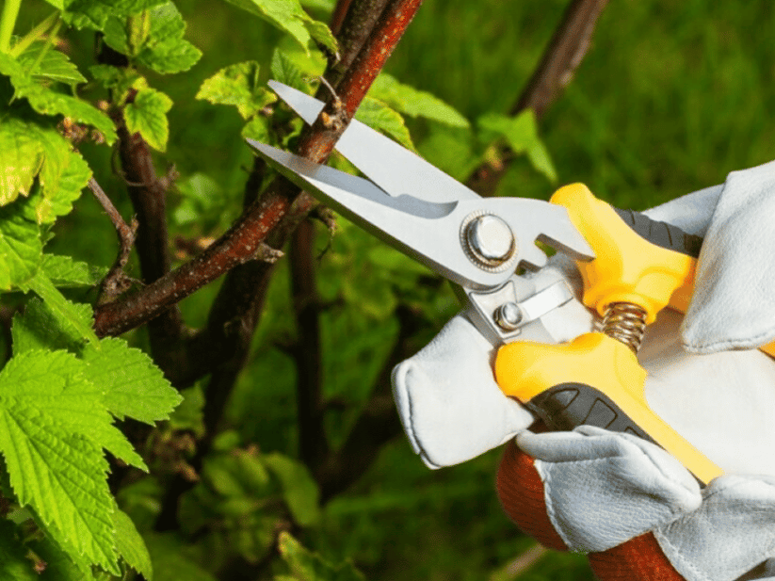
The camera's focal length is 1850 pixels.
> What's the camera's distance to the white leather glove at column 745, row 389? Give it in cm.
approx. 52.7 cm
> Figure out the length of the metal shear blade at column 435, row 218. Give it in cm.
approx. 9.7 cm
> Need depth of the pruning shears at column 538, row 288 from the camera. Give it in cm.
approx. 51.5 cm
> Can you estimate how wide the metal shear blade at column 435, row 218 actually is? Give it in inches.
approx. 0.9 in
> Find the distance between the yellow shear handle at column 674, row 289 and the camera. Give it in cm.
approx. 51.9 cm
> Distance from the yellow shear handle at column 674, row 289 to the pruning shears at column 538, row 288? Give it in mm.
approx. 39 mm
